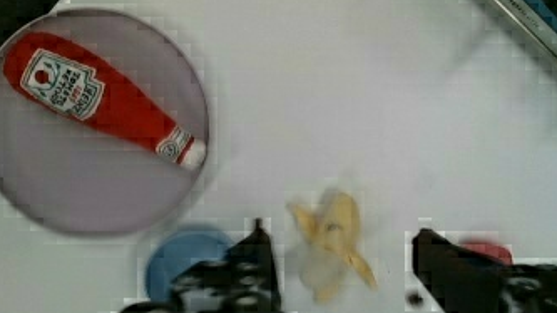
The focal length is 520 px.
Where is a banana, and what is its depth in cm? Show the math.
Pixel: (325, 251)
Edge pixels: (319, 200), (340, 290)
Size in pixels = sqrt((340 - 319)^2 + (290 - 200)^2) = 92 px
Actual size: about 10.1 cm
Distance from the camera = focal length * actual size / size in pixels = 520 * 10.1 / 92 = 57.1 cm
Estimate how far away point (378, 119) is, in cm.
57.7
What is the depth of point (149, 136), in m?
0.516
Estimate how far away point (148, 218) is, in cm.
55.3
